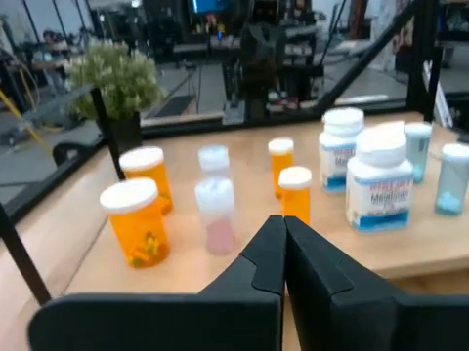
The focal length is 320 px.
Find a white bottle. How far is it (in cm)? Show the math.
Position in the image: (343, 120)
Edges: (327, 190), (346, 108)
Size in the image = √((346 - 327)² + (190 - 108)²) = 84 px
Actual size ≈ 9.0 cm
Distance from the camera = focal length · actual size / size in the image = 320 · 9.0 / 84 = 34.3 cm
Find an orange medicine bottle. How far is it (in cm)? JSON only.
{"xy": [128, 199], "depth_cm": 24.9}
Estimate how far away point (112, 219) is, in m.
0.252
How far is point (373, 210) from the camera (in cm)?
26.7
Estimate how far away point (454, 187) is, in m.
0.279
